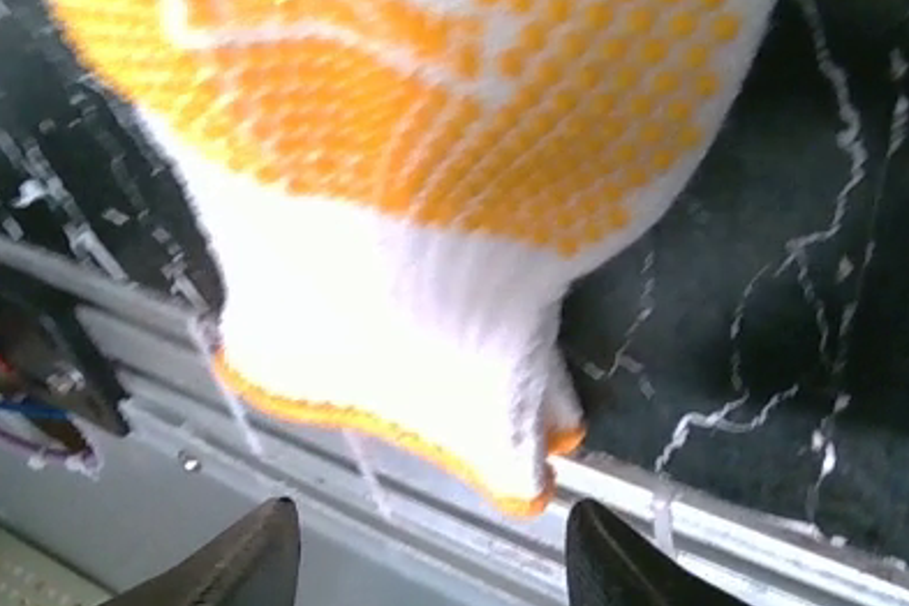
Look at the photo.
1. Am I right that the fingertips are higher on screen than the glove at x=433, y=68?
no
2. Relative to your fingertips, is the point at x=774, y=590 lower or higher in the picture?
lower
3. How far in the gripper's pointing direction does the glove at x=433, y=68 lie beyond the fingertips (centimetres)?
roughly 2.0 centimetres
